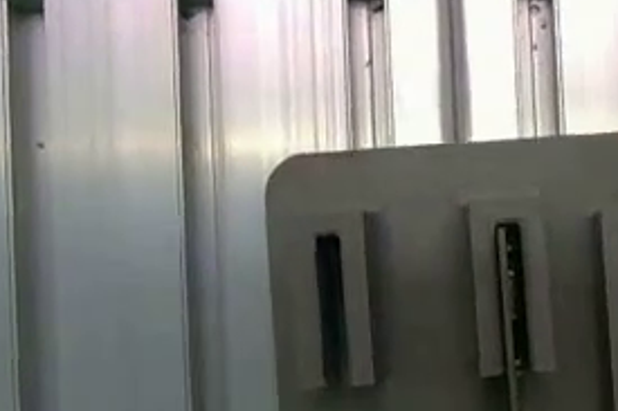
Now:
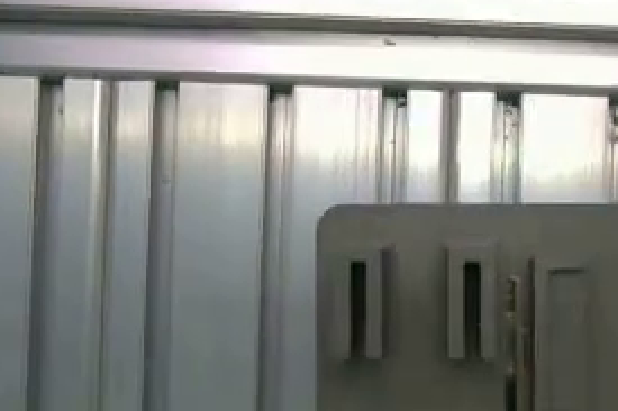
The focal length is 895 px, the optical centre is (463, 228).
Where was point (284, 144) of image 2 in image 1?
[208, 78]
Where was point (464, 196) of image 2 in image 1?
[480, 134]
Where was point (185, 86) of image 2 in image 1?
[53, 1]
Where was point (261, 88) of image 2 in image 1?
out of view
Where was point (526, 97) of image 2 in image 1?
out of view
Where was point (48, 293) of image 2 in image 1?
out of view
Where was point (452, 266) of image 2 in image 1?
[477, 232]
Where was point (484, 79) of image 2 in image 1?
out of view
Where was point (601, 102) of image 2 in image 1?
out of view
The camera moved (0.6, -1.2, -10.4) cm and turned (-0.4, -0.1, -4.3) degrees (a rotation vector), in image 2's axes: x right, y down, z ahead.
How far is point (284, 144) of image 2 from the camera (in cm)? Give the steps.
Match in image 1: (208, 78)
Lens distortion: small
Without the rotation = (208, 78) rotated by (0.4, 0.1, 4.3) degrees = (222, 53)
Disparity in y = 53 - 144 = -91 px
Pixels from centre = 53 - 228 = -175 px
Depth = (focal length · move down - pixels from centre · move ahead) / disparity = (895 · (-1.2) - (-175) · (-10.4)) / (-91) = (-1074 - 1820) / (-91) = -2894 / (-91) = 31.8 cm
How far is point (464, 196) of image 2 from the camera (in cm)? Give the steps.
Match in image 1: (480, 134)
Lens distortion: small
Without the rotation = (480, 134) rotated by (0.4, 0.1, 4.3) degrees = (489, 129)
Disparity in y = 129 - 196 = -67 px
Pixels from centre = 129 - 228 = -99 px
Depth = (focal length · move down - pixels from centre · move ahead) / disparity = (895 · (-1.2) - (-99) · (-10.4)) / (-67) = (-1074 - 1029.6) / (-67) = -2103.6 / (-67) = 31.4 cm
